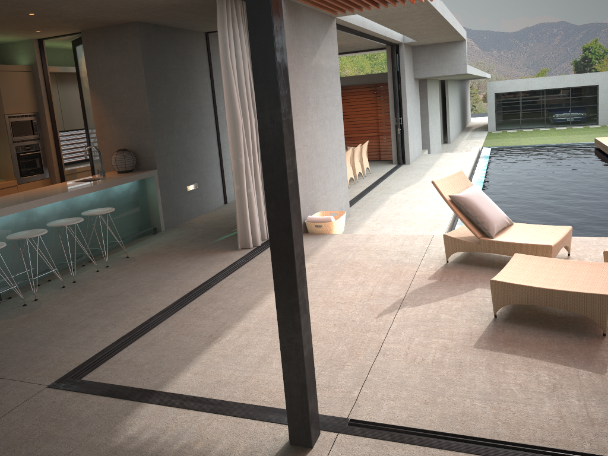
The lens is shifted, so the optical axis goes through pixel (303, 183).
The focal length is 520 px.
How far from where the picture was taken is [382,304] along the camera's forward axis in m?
4.34

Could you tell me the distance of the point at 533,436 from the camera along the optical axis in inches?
101

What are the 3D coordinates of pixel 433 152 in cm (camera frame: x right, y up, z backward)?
(467, 115, -1899)

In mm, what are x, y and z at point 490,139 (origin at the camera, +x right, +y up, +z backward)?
(8936, 2119, -25190)

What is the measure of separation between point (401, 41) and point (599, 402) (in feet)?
39.0

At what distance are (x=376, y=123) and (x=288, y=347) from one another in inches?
673

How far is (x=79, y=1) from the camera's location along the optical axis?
565cm

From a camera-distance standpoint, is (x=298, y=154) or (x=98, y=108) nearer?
(x=298, y=154)

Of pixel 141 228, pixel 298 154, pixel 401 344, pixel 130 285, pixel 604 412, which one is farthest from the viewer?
pixel 141 228

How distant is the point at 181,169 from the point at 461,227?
4.43 meters

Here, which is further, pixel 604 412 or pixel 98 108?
pixel 98 108

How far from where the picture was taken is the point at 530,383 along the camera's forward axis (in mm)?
3024

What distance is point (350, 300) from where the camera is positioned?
14.7ft

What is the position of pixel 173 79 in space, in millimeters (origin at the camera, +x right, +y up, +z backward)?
(-1974, 1579, -7911)

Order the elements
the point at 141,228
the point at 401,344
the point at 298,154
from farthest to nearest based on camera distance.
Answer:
the point at 141,228 → the point at 298,154 → the point at 401,344

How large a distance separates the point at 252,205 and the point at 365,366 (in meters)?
3.22

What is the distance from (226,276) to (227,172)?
4.19 metres

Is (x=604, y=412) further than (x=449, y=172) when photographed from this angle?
No

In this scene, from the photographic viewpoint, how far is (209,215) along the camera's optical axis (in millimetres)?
8406

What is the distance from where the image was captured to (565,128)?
27.7 metres

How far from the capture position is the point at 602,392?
2.89 meters

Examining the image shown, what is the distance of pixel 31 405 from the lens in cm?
322

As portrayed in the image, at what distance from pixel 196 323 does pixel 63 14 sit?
424 centimetres
